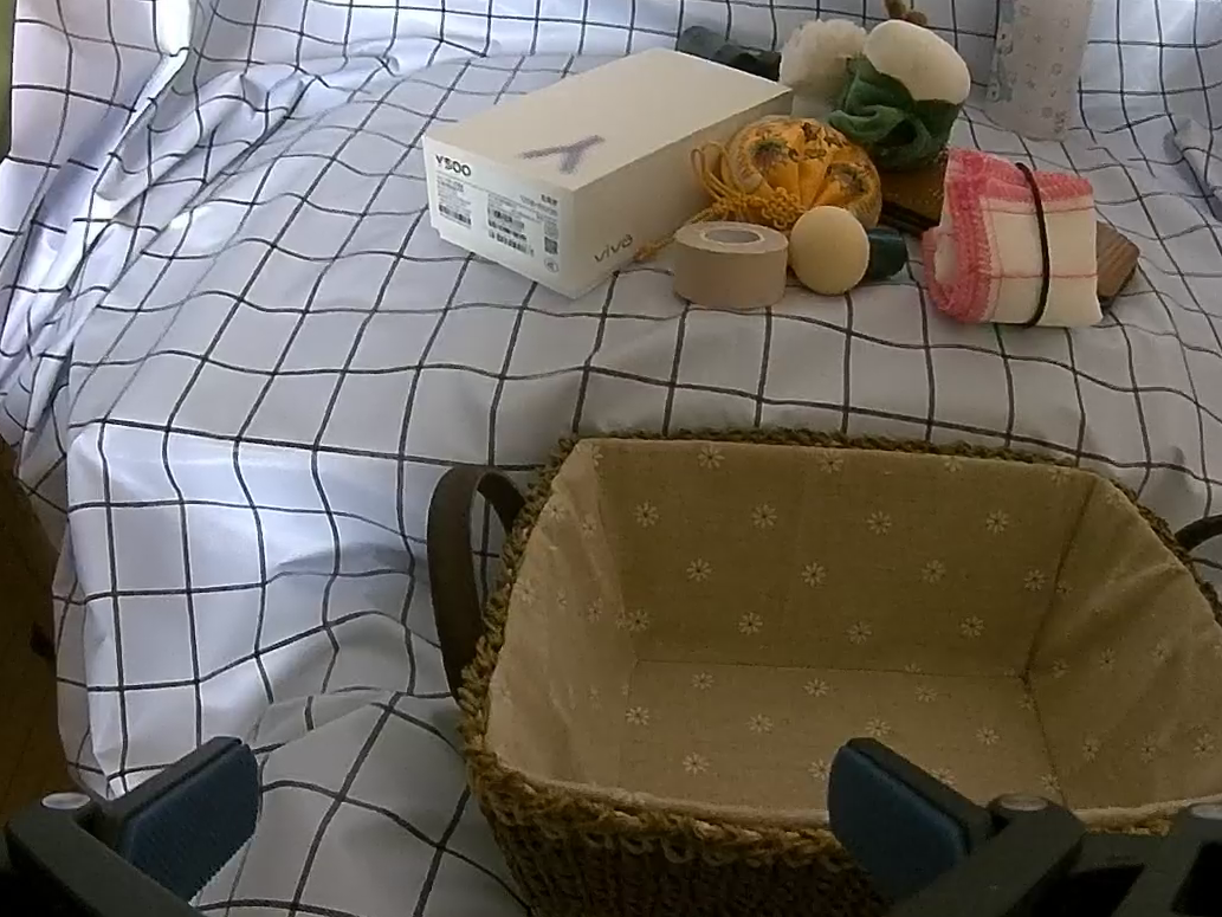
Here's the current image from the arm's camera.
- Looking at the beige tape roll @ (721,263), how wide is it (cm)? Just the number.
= 4.6
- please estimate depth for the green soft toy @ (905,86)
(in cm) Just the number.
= 35.5
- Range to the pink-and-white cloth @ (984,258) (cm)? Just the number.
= 30.5
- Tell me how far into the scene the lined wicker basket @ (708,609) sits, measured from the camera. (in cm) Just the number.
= 34.6
